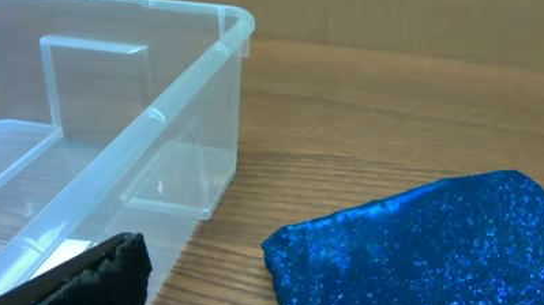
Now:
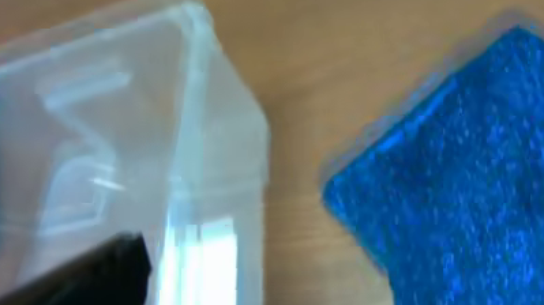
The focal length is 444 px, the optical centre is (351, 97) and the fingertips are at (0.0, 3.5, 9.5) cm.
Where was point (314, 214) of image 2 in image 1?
[242, 267]
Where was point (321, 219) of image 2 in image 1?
[247, 275]
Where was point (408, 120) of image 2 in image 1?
[389, 199]
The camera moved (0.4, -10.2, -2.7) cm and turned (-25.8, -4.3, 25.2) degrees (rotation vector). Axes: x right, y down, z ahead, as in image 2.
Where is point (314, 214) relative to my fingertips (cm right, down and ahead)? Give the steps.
In image 1: (242, 267)
Lens distortion: small
Without the rotation = (242, 267) rotated by (25.8, 4.3, -25.2) degrees = (317, 85)
Parallax in y = 85 - 214 = -129 px
Pixels from centre = 85 - 97 = -12 px
Depth = (focal length * move down - pixels from centre * move ahead) / parallax = (444 * (-10.2) - (-12) * (-2.7)) / (-129) = (-4528.8 - 32.4) / (-129) = -4561.2 / (-129) = 35.4 cm
Right of the camera = (x - centre x) * depth / focal length = (314 - 351) * 35.4 / 444 = -2.9 cm
Down from the camera = (y - centre y) * depth / focal length = (214 - 97) * 35.4 / 444 = 9.3 cm
Offset = (right, down, depth) - fingertips = (-2.9, 9.3, 35.4) - (0.0, 3.5, 9.5) = (-2.9, 5.8, 25.9) cm
Would the fingertips close on that exact spot? no
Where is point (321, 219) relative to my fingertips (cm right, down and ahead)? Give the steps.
In image 1: (247, 275)
Lens distortion: small
Without the rotation = (247, 275) rotated by (25.8, 4.3, -25.2) degrees = (324, 89)
Parallax in y = 89 - 219 = -130 px
Pixels from centre = 89 - 97 = -8 px
Depth = (focal length * move down - pixels from centre * move ahead) / parallax = (444 * (-10.2) - (-8) * (-2.7)) / (-130) = (-4528.8 - 21.6) / (-130) = -4550.4 / (-130) = 35.0 cm
Right of the camera = (x - centre x) * depth / focal length = (321 - 351) * 35.0 / 444 = -2.4 cm
Down from the camera = (y - centre y) * depth / focal length = (219 - 97) * 35.0 / 444 = 9.6 cm
Offset = (right, down, depth) - fingertips = (-2.4, 9.6, 35.0) - (0.0, 3.5, 9.5) = (-2.4, 6.1, 25.5) cm
Would the fingertips close on that exact spot? no
